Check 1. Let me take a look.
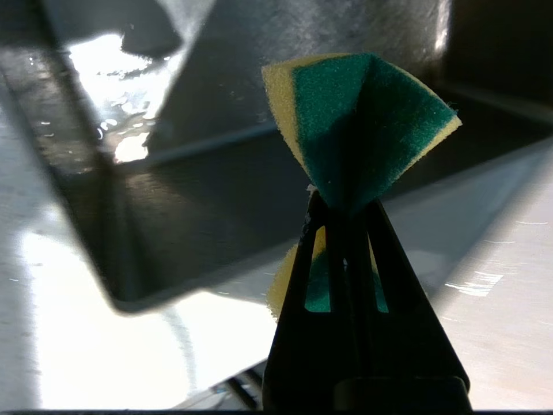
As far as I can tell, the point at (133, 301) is 0.243 meters from the camera.
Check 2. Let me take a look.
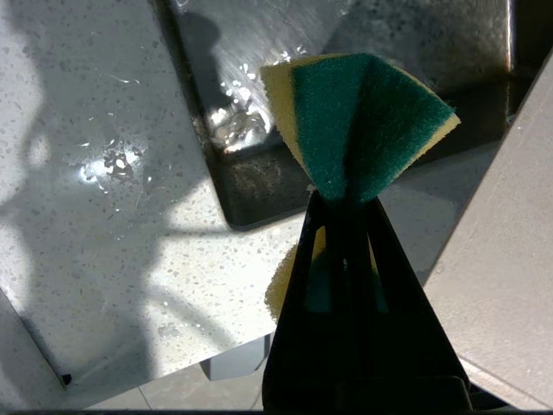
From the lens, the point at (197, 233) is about 0.291 meters away.
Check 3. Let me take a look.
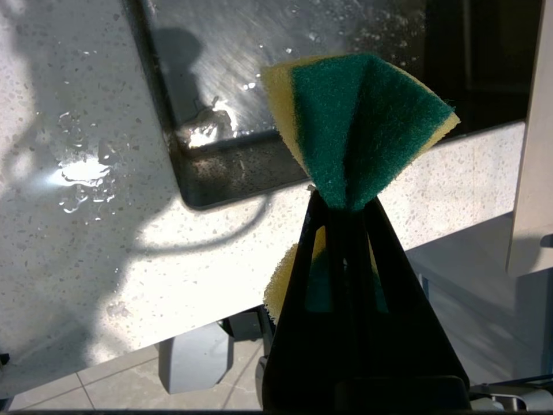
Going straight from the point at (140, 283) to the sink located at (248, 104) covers 0.291 meters.
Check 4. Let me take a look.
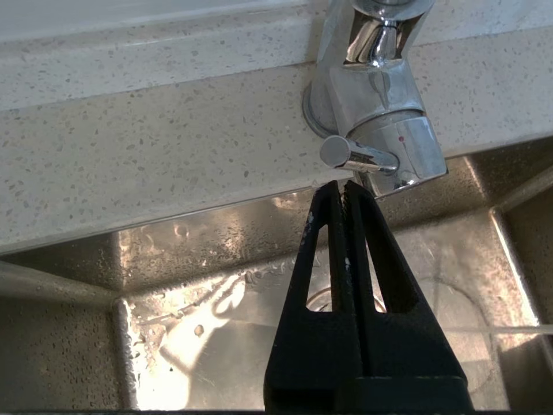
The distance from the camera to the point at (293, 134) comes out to 0.278 meters.
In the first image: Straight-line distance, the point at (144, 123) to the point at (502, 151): 0.359 meters.
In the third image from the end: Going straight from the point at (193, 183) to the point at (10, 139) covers 0.112 meters.
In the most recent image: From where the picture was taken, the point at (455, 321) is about 0.446 meters away.
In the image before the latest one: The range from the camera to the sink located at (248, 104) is 0.507 meters.
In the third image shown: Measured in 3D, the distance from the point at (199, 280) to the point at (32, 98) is 0.174 meters.
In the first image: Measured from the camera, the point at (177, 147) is 0.415 meters away.
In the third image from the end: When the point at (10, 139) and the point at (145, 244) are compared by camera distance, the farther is the point at (145, 244).
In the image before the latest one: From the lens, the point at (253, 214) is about 0.319 meters away.
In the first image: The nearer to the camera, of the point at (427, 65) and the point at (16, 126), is the point at (16, 126).
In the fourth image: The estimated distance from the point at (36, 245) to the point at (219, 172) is 0.126 meters.
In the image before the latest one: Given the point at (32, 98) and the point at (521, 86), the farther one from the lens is the point at (521, 86).
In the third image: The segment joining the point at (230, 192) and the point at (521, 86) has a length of 0.438 meters.
